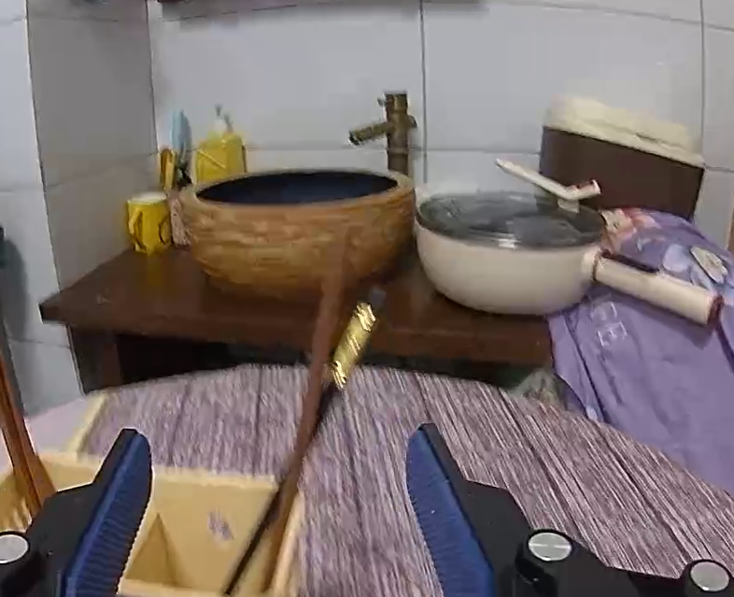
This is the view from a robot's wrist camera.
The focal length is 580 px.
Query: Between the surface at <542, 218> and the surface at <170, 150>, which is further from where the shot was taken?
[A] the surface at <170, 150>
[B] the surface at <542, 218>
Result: [A]
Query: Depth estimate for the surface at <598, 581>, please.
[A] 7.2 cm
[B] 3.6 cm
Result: [A]
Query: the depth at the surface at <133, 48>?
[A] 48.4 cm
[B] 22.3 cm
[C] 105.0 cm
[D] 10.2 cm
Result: [C]
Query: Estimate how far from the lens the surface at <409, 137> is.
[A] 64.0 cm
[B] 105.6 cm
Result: [B]
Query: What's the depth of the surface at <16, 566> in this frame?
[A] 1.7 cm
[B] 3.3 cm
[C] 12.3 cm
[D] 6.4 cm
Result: [D]
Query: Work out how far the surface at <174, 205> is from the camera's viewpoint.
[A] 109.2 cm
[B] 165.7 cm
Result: [A]
